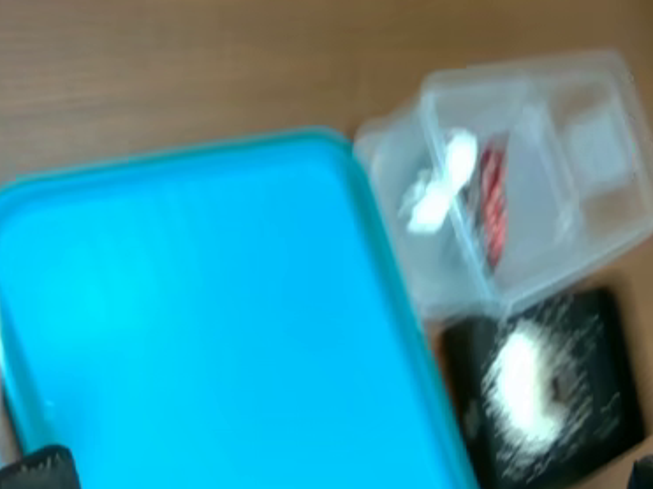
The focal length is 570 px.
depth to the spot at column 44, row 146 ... 37.5 centimeters
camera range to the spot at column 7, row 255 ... 34.8 centimeters
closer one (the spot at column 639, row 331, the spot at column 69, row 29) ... the spot at column 69, row 29
